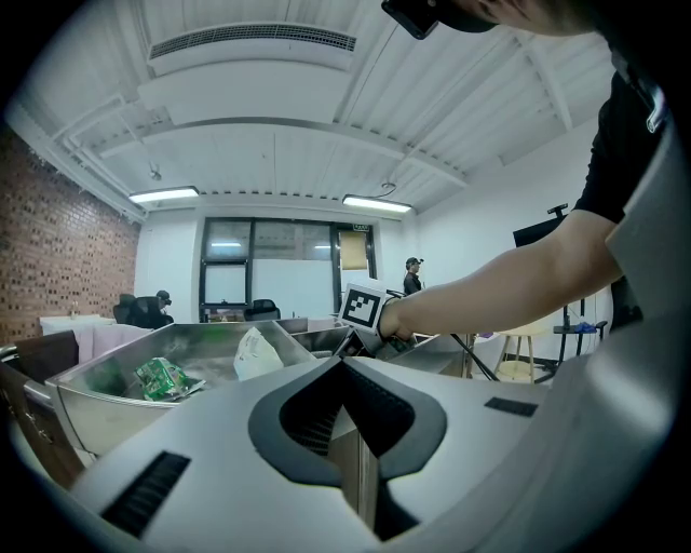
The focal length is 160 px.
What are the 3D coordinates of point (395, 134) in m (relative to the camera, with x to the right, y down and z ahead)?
(0.662, -1.826, 1.683)

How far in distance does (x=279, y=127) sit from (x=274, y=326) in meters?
1.923

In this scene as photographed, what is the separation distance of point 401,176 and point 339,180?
1.056 m

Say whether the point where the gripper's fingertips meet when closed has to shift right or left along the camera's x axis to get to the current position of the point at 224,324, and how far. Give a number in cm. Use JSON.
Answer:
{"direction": "left", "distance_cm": 40.6}

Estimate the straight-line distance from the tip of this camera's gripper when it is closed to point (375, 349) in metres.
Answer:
0.177

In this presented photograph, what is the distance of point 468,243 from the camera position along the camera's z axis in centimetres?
248.6

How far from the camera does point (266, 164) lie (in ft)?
6.474

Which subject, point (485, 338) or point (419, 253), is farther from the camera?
point (419, 253)

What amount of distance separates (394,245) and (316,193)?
210.4cm

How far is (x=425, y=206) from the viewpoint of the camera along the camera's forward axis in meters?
3.350

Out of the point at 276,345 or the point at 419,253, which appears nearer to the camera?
the point at 276,345

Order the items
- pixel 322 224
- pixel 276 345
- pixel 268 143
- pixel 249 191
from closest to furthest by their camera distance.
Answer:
pixel 276 345 → pixel 268 143 → pixel 249 191 → pixel 322 224

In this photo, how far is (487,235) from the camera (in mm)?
2137

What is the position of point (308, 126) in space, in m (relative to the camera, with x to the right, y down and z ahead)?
(-0.384, -1.560, 1.348)

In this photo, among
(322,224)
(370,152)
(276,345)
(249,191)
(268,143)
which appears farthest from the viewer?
(322,224)

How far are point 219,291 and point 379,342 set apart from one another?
3.286 m

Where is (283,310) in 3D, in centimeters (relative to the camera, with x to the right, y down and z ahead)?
(-114.6, 67.2, 290.6)

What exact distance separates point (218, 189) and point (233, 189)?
27.8 centimetres

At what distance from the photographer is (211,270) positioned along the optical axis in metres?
2.537

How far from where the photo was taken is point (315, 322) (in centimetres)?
46.8

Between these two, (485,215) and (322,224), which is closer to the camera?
(485,215)

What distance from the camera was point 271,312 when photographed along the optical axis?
2051 mm

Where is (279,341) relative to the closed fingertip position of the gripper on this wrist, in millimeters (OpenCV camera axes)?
(-191, 135, 309)

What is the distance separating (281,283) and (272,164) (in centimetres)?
202.4

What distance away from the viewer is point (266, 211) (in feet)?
9.369

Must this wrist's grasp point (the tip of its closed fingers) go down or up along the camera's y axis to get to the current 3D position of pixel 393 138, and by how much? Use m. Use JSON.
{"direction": "up", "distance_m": 1.873}

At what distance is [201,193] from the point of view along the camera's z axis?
2213 mm
